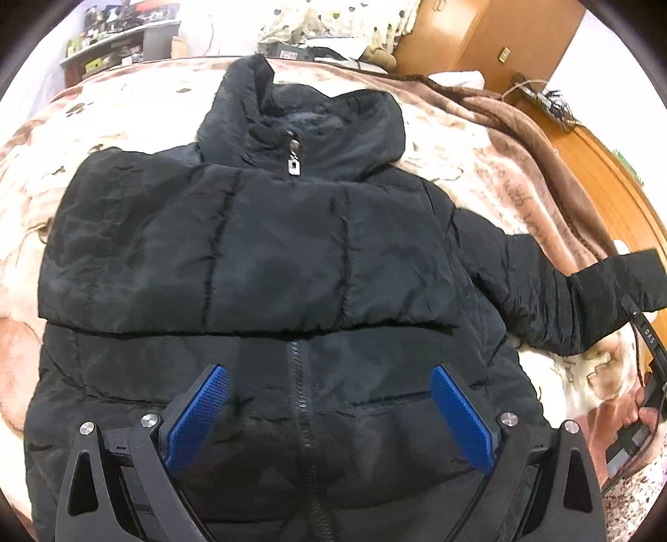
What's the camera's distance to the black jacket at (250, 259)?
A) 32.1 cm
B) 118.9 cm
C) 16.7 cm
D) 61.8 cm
C
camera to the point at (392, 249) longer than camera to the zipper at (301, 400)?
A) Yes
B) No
A
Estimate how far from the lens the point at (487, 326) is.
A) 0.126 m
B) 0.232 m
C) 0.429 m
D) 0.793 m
B
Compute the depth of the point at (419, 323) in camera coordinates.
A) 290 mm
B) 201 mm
B
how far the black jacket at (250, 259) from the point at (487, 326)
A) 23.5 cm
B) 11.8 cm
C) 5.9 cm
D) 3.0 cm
A
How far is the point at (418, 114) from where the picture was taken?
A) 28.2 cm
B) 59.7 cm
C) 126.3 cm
B
